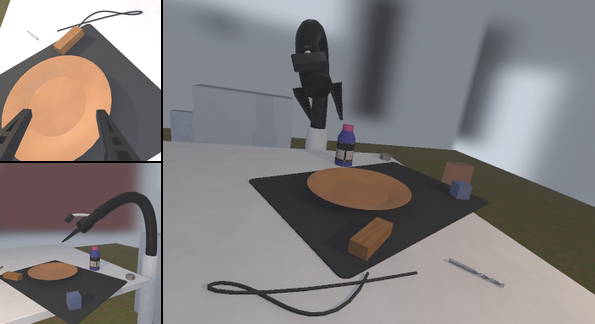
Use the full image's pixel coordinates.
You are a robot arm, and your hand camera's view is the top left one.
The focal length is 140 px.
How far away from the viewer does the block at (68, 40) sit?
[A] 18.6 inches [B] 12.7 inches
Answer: [B]
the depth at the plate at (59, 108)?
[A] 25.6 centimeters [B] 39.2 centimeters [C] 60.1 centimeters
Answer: [A]
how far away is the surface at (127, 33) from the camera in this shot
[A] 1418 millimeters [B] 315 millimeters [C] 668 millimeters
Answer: [B]
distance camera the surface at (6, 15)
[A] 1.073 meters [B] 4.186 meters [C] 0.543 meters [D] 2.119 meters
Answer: [C]
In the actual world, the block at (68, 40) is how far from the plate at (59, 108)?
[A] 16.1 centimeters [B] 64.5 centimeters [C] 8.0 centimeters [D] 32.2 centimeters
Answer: [A]
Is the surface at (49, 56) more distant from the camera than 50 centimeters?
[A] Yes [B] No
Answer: [B]
